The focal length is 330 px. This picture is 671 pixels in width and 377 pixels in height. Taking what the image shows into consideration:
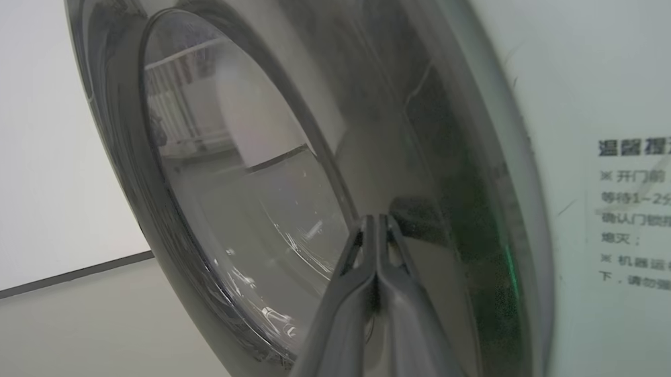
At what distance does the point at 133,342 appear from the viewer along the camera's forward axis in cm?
94.2

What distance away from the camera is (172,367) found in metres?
0.837

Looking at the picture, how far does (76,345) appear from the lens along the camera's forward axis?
956 mm

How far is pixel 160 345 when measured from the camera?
916 millimetres

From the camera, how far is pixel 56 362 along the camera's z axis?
3.007 ft

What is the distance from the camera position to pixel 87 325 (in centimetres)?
102.7

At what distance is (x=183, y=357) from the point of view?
2.820 ft

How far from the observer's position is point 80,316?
1.063 meters

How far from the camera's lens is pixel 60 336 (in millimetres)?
984
